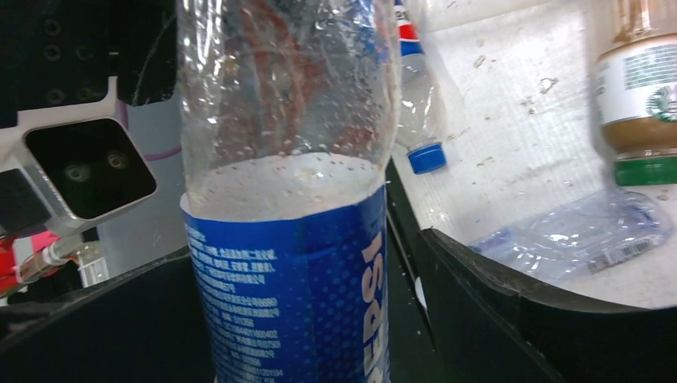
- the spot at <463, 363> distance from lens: 0.098 m.
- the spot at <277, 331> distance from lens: 0.071 m.
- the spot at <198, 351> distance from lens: 0.101 m.
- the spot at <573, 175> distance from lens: 0.276 m.
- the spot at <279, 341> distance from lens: 0.072 m.
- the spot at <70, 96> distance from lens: 0.126 m.
